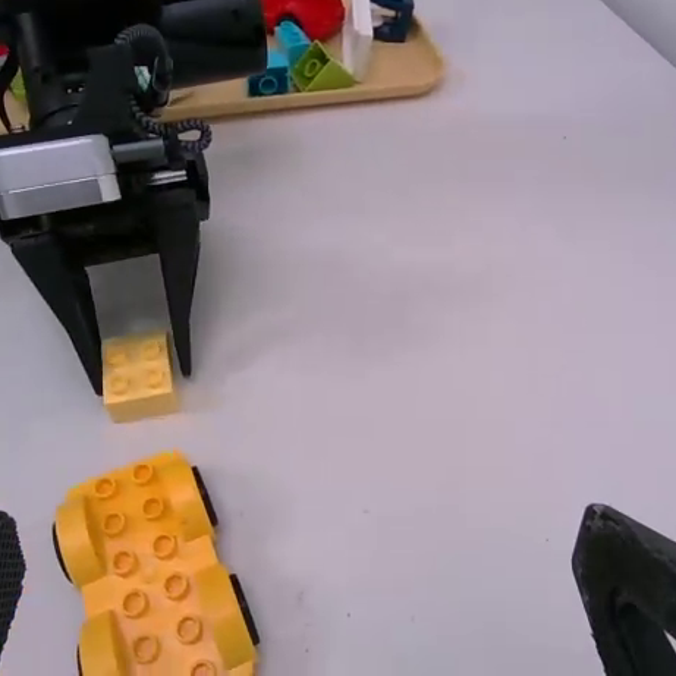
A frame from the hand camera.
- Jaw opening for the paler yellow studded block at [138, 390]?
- Best guess: 3.1 centimeters.
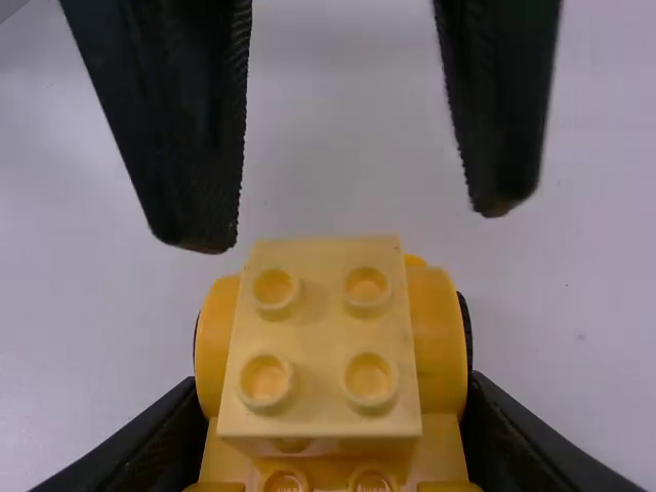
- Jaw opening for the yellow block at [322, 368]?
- Best guess: 3.1 centimeters.
